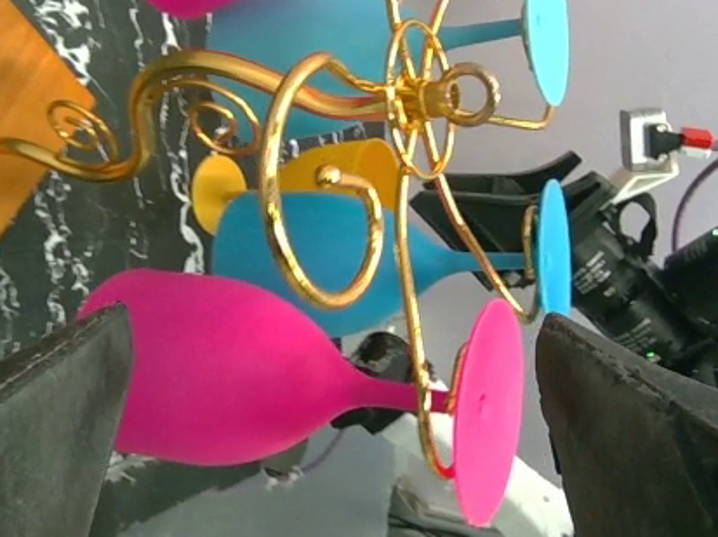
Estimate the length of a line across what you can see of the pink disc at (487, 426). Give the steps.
Physical span: about 7.3 cm
Edge pixels: (481, 526), (495, 300)
Apparent span = sqrt((495 - 481)^2 + (526 - 300)^2) = 226 px
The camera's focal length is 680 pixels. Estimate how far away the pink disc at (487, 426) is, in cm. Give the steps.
Depth = focal length * physical span / apparent span = 680 * 7.3 / 226 = 22.0 cm
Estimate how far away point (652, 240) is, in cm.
49.1
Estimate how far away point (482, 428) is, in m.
0.230
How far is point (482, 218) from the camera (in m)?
0.447
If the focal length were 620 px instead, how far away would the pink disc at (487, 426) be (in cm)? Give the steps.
Depth = focal length * physical span / apparent span = 620 * 7.3 / 226 = 20.0 cm
